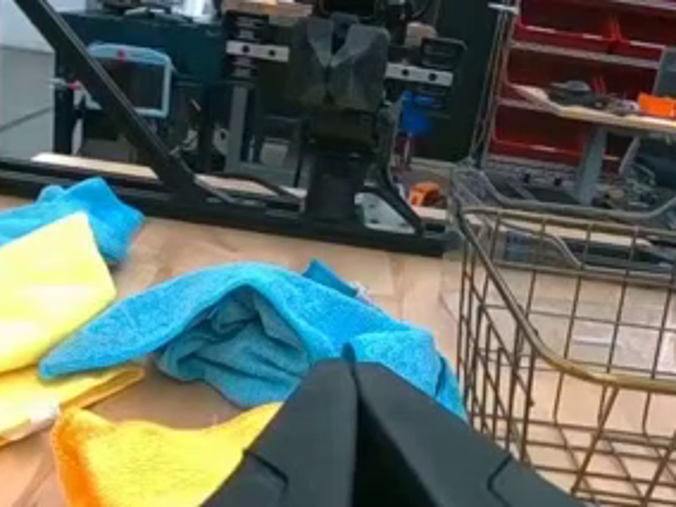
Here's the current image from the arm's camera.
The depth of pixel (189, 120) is one hundred sixteen inches.
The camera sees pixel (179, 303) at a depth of eighteen inches.
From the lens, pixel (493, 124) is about one hundred fifty-six inches away.
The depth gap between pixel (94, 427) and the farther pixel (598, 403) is eight inches.
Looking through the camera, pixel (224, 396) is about eighteen inches away.
